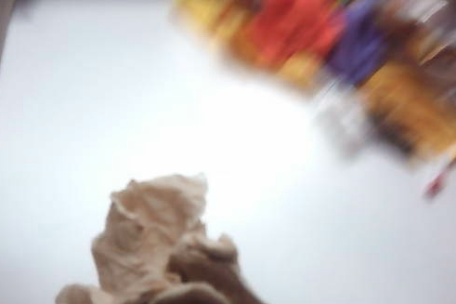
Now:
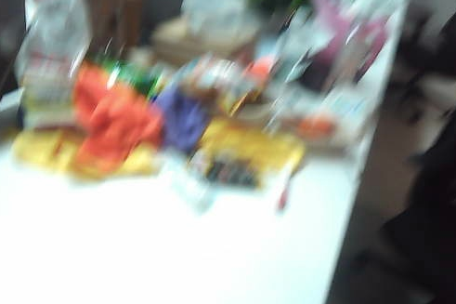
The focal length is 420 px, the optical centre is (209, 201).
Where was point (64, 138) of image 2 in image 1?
[233, 5]
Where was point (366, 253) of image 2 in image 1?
out of view
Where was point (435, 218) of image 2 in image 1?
out of view
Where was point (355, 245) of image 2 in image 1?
hidden
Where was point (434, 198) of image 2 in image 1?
out of view
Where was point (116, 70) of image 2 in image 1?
out of view
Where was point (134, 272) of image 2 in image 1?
[274, 170]
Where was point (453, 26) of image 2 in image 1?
out of view
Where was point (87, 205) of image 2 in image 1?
[237, 83]
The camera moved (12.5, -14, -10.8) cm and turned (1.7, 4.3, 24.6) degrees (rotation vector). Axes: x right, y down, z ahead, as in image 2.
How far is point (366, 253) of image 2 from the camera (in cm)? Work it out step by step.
Match in image 1: out of view, so can't triangulate
Depth by eye ≈ 171.5 cm
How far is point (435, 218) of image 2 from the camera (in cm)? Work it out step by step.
Match in image 1: out of view, so can't triangulate
Depth by eye ≈ 127.7 cm
